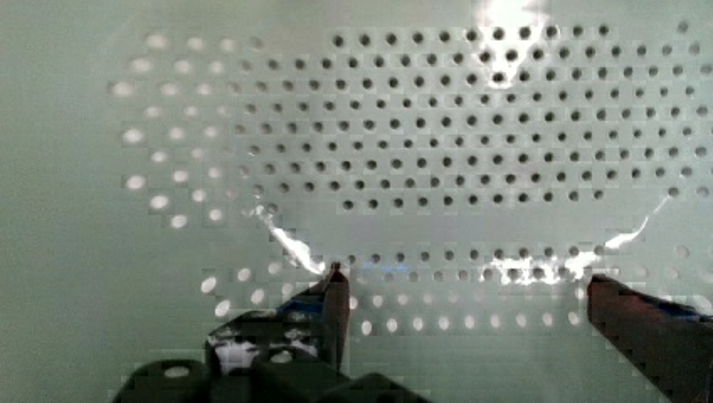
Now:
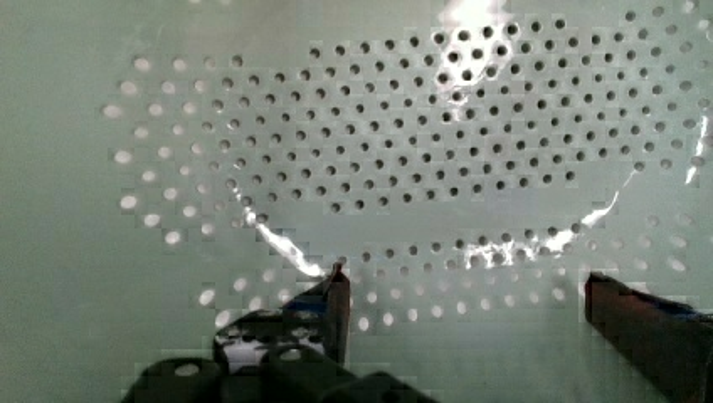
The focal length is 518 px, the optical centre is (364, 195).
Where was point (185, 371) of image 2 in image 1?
on the gripper
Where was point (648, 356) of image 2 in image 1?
on the gripper
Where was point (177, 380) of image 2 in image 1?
on the gripper
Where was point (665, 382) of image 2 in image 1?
on the gripper
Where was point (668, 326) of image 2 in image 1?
on the gripper
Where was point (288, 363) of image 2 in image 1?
on the gripper
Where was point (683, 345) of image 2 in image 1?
on the gripper
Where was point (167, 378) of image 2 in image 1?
on the gripper
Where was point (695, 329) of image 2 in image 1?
on the gripper
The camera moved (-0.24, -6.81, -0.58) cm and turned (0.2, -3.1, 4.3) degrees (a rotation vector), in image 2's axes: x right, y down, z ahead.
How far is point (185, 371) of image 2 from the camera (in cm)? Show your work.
In image 1: it moves with the camera, so can't triangulate
Depth by eye ~ 9.6 cm
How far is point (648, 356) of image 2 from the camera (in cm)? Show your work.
In image 1: it moves with the camera, so can't triangulate
Depth by eye ~ 13.7 cm
